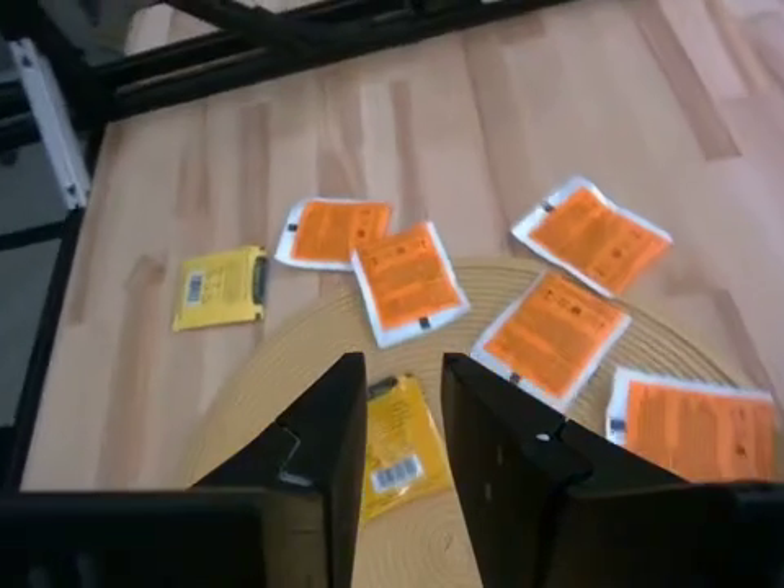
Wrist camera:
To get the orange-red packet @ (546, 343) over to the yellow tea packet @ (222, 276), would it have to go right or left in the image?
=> left
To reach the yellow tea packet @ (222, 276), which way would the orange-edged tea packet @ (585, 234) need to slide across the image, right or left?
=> left
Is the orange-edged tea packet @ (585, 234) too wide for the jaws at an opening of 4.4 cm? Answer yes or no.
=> yes
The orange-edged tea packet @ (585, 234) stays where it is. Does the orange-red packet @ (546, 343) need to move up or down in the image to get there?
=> up
